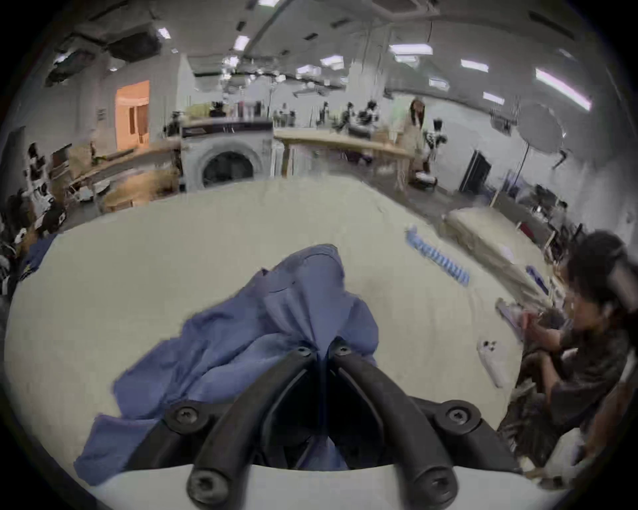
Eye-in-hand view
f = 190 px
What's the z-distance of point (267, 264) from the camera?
40.1cm

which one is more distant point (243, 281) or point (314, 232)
point (314, 232)

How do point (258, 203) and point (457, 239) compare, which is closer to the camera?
point (258, 203)

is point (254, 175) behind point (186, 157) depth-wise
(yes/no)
yes

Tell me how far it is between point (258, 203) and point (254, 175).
69.1cm

